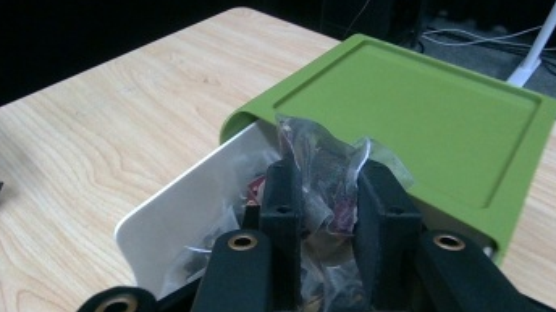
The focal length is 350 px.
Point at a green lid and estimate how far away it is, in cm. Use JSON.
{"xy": [463, 125], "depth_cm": 18.9}
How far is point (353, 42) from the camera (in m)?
0.245
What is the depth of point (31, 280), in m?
0.257
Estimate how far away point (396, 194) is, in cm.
8.3
